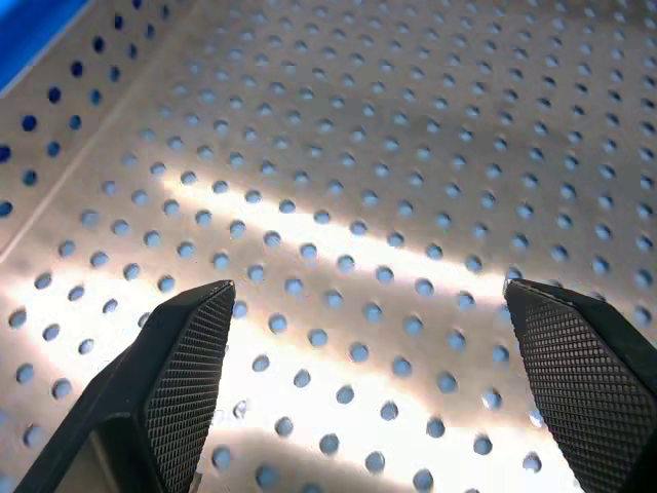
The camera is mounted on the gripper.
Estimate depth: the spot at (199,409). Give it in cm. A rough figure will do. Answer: 7 cm
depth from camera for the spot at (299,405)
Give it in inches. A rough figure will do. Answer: 6 in
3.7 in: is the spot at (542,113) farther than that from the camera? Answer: yes
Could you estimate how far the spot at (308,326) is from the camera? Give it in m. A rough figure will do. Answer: 0.17 m
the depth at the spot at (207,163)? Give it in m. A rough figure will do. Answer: 0.20 m
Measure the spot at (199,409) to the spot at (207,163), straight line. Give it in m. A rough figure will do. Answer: 0.15 m
